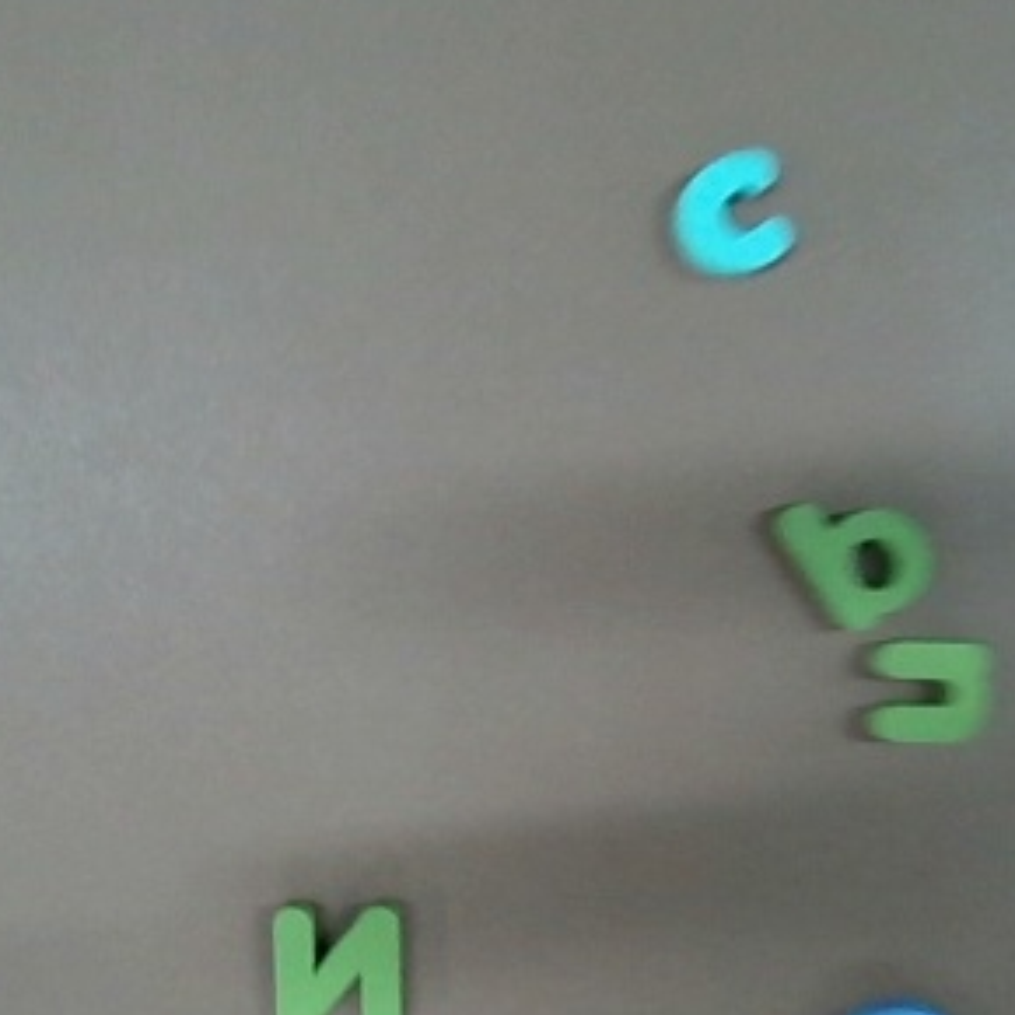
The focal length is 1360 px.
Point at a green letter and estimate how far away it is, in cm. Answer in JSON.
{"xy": [365, 960], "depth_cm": 33.5}
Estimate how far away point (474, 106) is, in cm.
31.2
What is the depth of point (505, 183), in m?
0.314
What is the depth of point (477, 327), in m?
0.319
